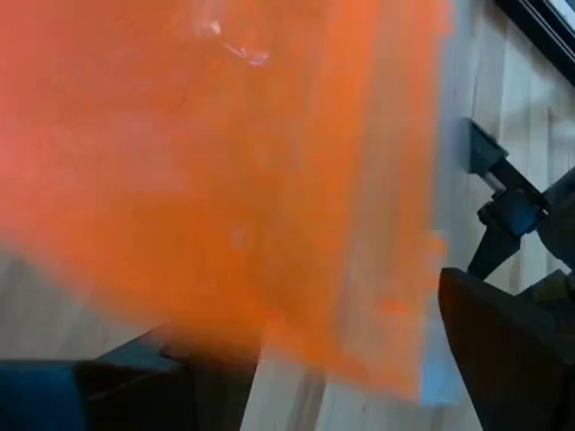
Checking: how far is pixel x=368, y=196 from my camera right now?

10.6 inches

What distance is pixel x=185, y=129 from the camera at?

8.7 inches

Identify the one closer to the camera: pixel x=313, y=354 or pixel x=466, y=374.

Pixel x=466, y=374

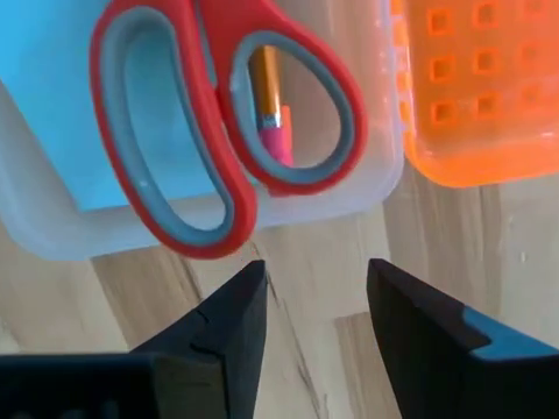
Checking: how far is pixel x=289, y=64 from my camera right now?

5.5 inches

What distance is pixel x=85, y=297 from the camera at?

6.6 inches

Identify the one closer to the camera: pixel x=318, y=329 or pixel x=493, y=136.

Pixel x=493, y=136

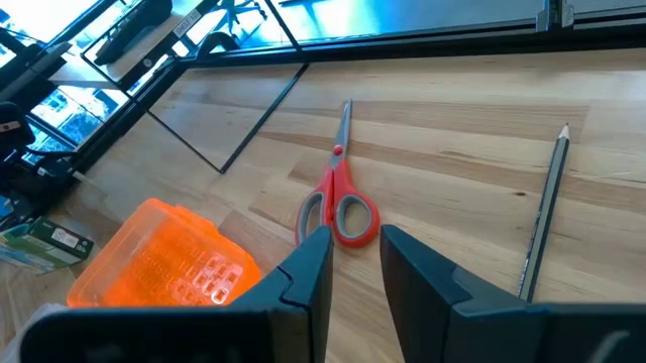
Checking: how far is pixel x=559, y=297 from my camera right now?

7.1 inches

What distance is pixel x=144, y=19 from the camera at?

14.3 inches

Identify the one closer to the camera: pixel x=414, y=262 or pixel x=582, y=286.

Pixel x=414, y=262

